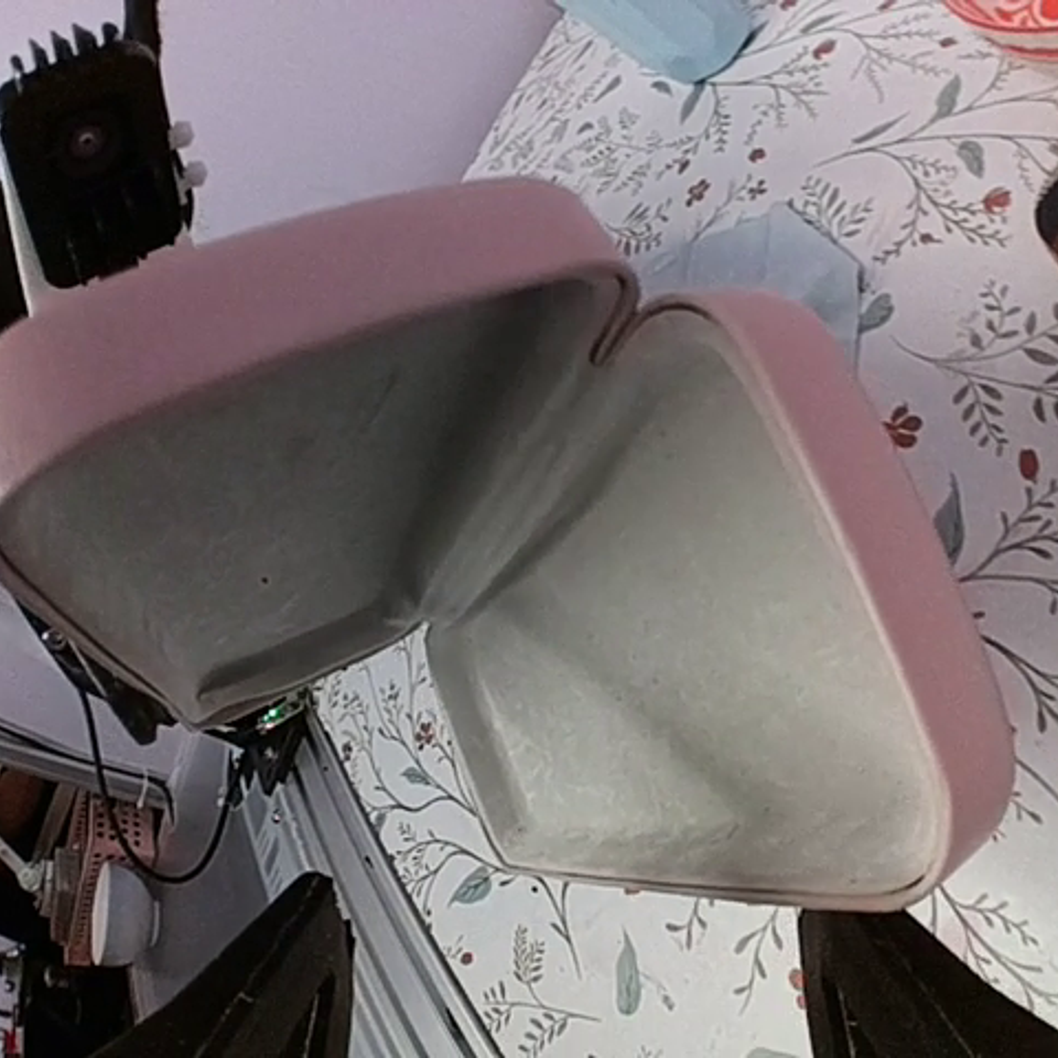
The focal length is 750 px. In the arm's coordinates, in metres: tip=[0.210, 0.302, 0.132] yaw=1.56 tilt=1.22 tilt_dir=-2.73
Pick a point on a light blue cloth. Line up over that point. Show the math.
Light blue cloth: pixel (774, 252)
Spot straight below the gripper: (934, 898)
Offset right in the image ≈ 0.003 m
Offset up in the image ≈ 0.250 m
Image right, in the arm's axes = (cos(yaw), sin(yaw)) = (cos(1.56), sin(1.56)) = (0.011, 1.000)
Image up, in the arm's axes = (-sin(yaw), cos(yaw)) = (-1.000, 0.011)
Move = offset right × image right + offset up × image up = 0.003 × (0.011, 1.000) + 0.250 × (-1.000, 0.011) = (-0.250, 0.006) m
New position = tip + move = (0.210, 0.302) + (-0.250, 0.006) = (-0.040, 0.308) m
Distance to move = √((-0.250)² + 0.006²) = 0.250 m
Lined up before the move (within 0.02 m)? 0.250 ≥ 0.02, so no
